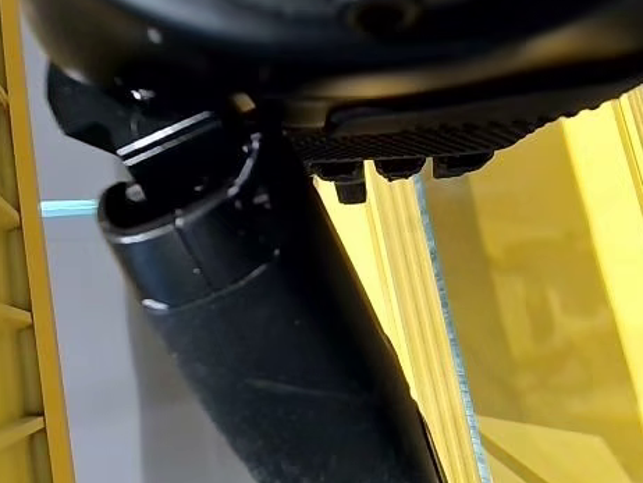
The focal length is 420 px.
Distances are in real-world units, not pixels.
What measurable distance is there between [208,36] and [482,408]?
0.838 m

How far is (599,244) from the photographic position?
19.66 inches

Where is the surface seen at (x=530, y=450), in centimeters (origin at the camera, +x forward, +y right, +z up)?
(64.7, 34.3, -34.2)

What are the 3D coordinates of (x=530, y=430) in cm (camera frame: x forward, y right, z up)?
(64.1, 33.9, -30.7)

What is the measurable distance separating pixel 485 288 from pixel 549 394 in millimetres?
192

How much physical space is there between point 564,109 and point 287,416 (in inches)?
2.73

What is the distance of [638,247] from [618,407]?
0.210 meters

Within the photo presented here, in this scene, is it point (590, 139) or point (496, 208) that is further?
point (496, 208)

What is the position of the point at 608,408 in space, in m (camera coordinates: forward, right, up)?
(0.510, 0.374, -0.217)

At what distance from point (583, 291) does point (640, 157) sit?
0.175 meters

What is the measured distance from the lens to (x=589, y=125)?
49.7cm

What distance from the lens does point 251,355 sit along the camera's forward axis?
68 mm

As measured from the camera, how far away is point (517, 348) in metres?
0.648

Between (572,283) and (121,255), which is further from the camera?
(572,283)

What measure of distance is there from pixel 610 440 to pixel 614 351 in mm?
127

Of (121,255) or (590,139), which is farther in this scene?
(590,139)

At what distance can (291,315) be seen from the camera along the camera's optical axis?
66mm

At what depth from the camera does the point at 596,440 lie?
1.746 ft

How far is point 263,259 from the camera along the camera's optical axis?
2.48 inches

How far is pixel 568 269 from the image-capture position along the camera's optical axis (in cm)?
54.2

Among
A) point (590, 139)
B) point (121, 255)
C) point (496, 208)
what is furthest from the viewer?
point (496, 208)

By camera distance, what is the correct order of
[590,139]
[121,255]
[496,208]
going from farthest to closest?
[496,208] > [590,139] > [121,255]

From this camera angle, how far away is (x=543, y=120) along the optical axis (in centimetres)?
7.3
